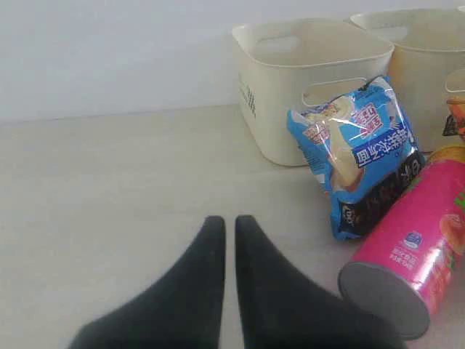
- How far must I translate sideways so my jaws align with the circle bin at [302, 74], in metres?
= right 0.077
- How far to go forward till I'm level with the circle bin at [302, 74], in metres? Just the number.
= 0.303
